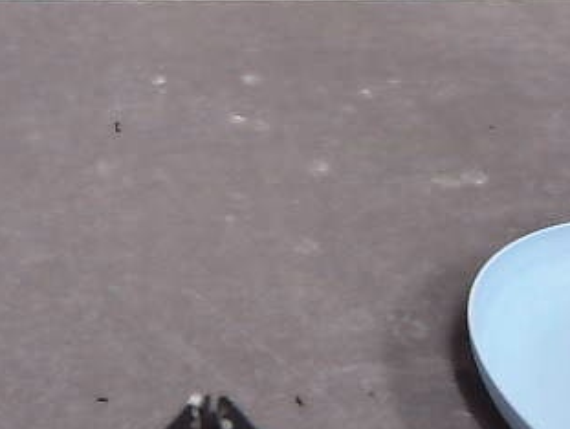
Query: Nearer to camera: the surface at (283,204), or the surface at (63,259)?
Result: the surface at (63,259)
